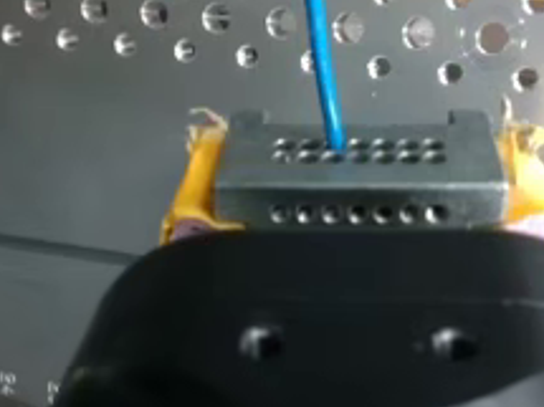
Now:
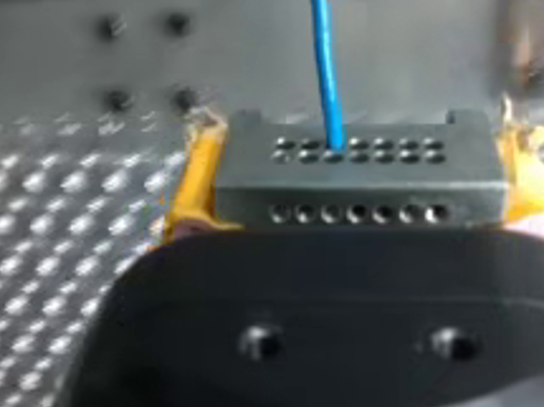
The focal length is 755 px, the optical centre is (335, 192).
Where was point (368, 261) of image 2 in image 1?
on the gripper
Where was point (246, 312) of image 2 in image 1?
on the gripper
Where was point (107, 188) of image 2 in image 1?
out of view
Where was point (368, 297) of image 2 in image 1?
on the gripper
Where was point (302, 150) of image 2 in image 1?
on the gripper
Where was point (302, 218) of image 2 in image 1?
moved
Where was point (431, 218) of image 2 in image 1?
moved
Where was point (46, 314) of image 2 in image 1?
out of view
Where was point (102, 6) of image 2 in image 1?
out of view
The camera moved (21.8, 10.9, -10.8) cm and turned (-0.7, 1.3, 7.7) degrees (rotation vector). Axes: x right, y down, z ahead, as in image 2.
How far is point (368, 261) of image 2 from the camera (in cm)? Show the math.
Same point in image 1: it moves with the camera, so can't triangulate
Depth ~ 8.3 cm
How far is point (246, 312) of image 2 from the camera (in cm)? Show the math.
Same point in image 1: it moves with the camera, so can't triangulate
Depth ~ 7.7 cm
